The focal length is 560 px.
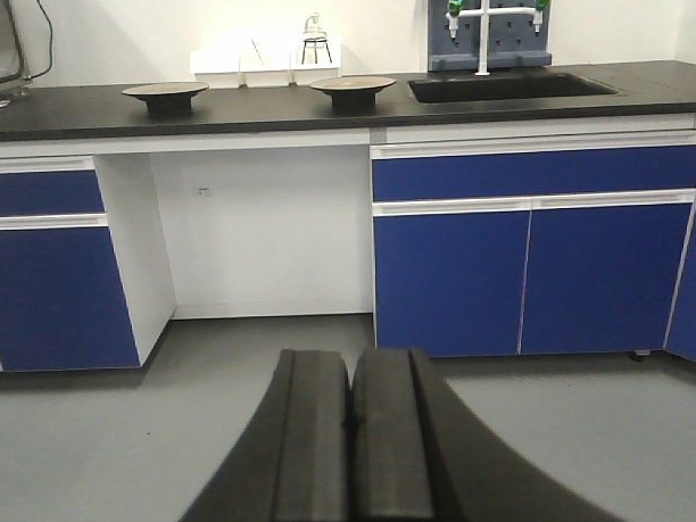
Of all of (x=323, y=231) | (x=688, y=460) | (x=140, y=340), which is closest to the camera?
(x=688, y=460)

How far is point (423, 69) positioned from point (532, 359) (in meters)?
1.039

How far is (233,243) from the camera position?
1842 mm

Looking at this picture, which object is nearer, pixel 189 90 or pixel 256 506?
pixel 256 506

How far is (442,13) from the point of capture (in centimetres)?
184.2

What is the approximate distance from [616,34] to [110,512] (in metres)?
2.059

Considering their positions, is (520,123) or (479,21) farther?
(479,21)

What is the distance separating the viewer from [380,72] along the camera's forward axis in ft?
6.434

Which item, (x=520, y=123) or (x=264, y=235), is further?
(x=264, y=235)

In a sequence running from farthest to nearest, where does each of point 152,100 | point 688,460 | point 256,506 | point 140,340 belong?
1. point 140,340
2. point 152,100
3. point 688,460
4. point 256,506

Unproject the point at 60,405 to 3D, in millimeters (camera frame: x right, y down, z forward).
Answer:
(-803, 404, 1610)

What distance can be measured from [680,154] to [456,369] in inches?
31.76

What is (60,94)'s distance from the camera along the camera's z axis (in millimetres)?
1815

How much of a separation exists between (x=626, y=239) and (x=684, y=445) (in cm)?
50.1

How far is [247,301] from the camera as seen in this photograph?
193.4 cm

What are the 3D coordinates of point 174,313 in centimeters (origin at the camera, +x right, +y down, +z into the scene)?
(-59.3, 17.9, 194.4)

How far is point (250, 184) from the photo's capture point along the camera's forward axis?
1.754m

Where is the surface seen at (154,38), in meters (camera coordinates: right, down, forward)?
(-0.666, -0.768, 1.928)

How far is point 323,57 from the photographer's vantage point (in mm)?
1822

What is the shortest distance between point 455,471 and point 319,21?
6.237ft

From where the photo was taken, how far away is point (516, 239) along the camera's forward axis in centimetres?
143.3

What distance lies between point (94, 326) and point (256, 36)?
1085 mm

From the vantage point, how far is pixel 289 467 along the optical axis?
0.080m
